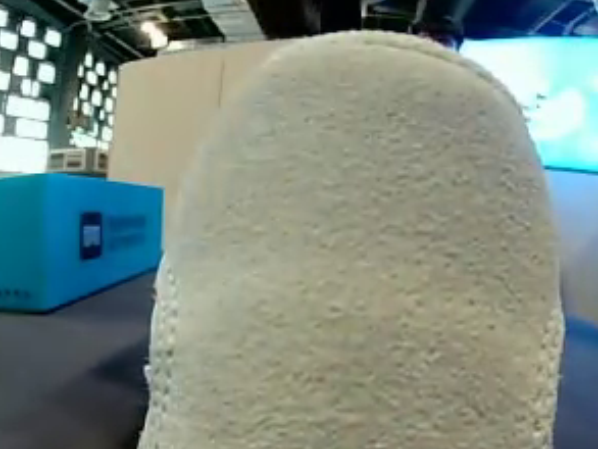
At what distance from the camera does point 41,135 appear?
Point 41,135 sits about 18.3 feet away.
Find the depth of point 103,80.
I'd estimate 19.7 feet.
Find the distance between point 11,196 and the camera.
It's about 1.2 feet away.
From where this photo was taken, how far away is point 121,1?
Its depth is about 16.6 feet.
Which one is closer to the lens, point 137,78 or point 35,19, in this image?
It's point 137,78.
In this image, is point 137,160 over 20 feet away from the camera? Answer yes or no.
No
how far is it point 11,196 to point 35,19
Best guess: 21.9 feet.
